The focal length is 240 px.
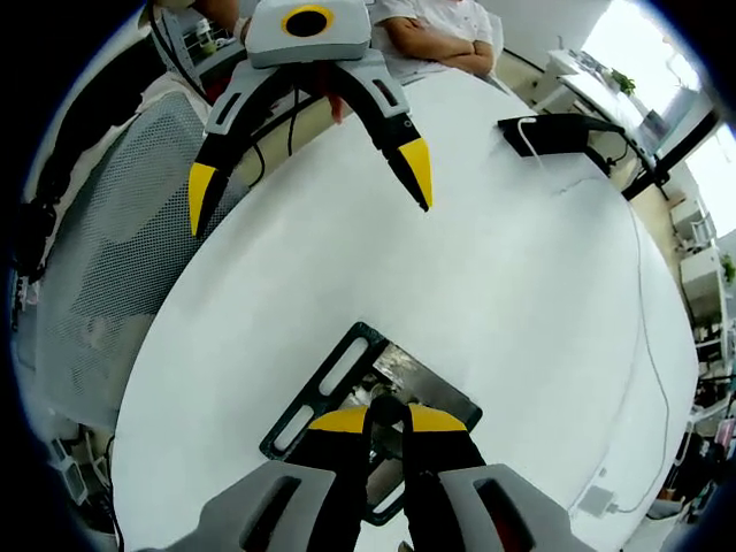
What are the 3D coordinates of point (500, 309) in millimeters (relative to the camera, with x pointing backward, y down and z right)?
(-209, 16, 112)

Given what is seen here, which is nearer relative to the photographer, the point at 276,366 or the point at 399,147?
the point at 399,147

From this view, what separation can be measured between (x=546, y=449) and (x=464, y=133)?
0.398 metres

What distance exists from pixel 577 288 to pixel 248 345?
0.355 meters

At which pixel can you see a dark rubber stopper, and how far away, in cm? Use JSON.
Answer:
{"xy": [386, 406], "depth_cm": 11.9}

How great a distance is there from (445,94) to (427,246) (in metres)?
0.296

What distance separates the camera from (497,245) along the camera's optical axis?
0.225m

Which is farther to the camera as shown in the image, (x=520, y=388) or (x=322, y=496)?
(x=520, y=388)

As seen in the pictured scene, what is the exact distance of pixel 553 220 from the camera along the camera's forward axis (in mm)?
241

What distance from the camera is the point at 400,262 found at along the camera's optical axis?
0.701 feet

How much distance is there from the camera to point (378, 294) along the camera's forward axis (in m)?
0.206

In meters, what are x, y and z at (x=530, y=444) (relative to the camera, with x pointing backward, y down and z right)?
(-0.178, 0.155, 0.152)

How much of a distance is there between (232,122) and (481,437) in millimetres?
313

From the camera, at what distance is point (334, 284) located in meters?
0.205

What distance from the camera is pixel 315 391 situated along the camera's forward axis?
180 mm

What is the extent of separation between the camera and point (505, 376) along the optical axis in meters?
0.194

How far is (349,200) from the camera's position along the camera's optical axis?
0.226 metres
